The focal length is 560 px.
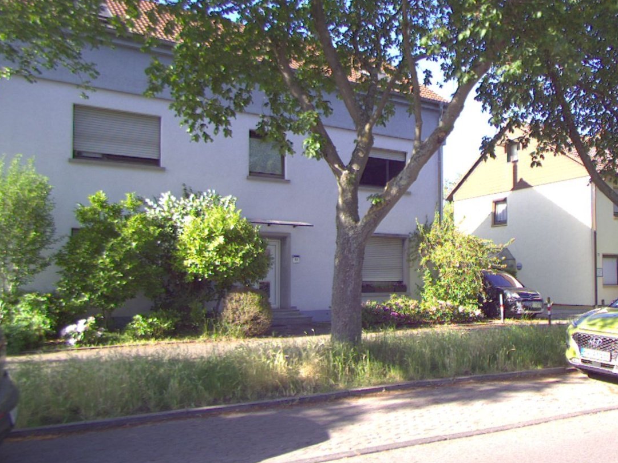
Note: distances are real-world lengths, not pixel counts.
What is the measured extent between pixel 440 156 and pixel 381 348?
42.3 feet

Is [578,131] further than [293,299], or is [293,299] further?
[293,299]

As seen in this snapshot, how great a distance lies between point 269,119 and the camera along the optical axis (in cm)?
1020

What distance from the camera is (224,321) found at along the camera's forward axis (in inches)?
520

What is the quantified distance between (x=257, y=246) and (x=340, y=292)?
17.8 ft

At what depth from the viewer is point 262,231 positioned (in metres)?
17.0

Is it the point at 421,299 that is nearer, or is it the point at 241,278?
the point at 241,278

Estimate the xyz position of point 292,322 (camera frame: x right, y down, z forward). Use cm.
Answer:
(-40, 234, 1516)

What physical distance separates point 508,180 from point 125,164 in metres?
19.4

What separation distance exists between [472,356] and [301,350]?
112 inches

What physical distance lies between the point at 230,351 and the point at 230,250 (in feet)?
17.1

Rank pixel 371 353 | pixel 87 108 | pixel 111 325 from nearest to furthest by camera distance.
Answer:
pixel 371 353
pixel 111 325
pixel 87 108

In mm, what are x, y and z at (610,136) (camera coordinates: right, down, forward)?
(8389, -2558, 14867)

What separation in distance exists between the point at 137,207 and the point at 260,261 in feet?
12.3

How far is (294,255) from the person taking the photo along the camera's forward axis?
679 inches

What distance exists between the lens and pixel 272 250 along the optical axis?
1720 centimetres

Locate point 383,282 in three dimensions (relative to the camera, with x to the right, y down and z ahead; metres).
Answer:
(2.50, 1.64, 18.50)

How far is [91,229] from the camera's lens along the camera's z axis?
42.4 ft

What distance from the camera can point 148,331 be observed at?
1276 cm

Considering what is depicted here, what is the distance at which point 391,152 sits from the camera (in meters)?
19.2

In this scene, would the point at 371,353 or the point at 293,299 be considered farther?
the point at 293,299

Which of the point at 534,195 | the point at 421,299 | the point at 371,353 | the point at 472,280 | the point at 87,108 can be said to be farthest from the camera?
the point at 534,195

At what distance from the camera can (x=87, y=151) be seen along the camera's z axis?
15.1m
